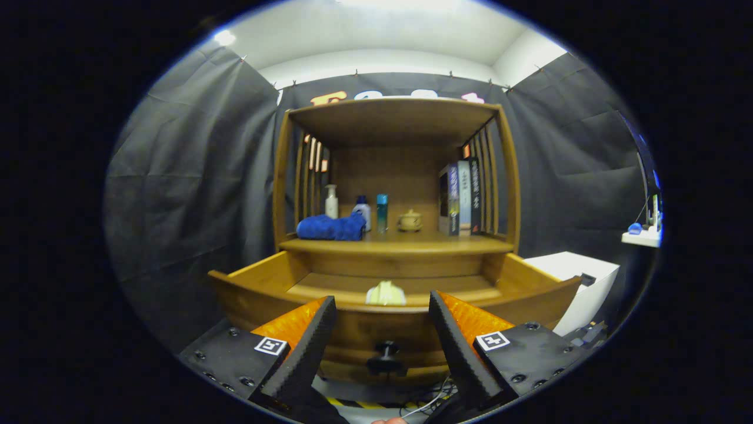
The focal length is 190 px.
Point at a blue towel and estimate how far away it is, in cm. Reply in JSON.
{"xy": [320, 227], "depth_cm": 46.8}
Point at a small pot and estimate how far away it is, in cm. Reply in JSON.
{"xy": [409, 222], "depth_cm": 66.7}
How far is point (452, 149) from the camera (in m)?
0.715
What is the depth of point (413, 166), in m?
0.737
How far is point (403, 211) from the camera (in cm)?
75.4
